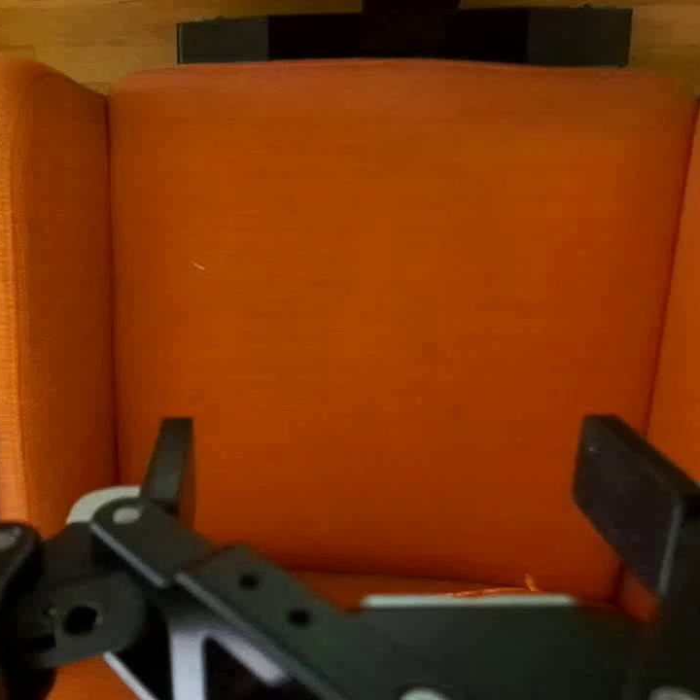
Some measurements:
The estimated width of the seat is 54.9 cm.
The estimated depth of the seat from the camera is 71.5 cm.
